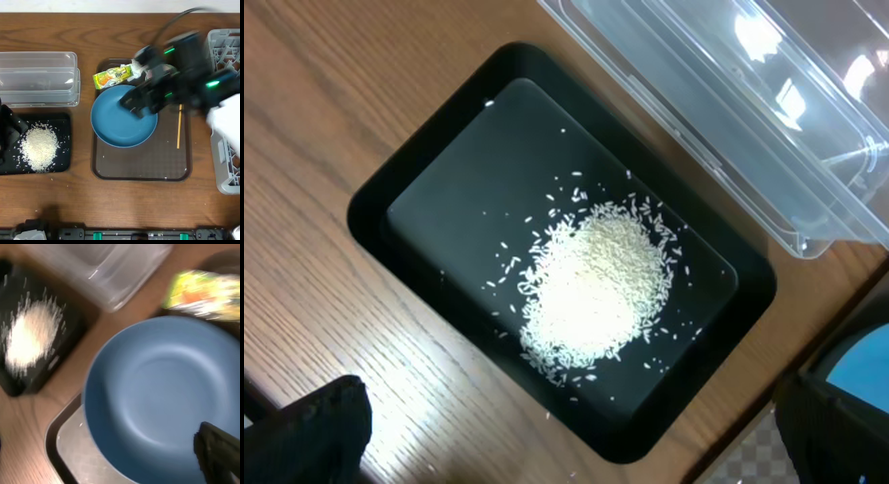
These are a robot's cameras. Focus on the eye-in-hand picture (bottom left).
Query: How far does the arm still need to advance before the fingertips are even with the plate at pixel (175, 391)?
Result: 17.9 cm along the approach axis.
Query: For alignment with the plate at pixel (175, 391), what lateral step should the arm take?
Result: Approximately 10.9 cm right.
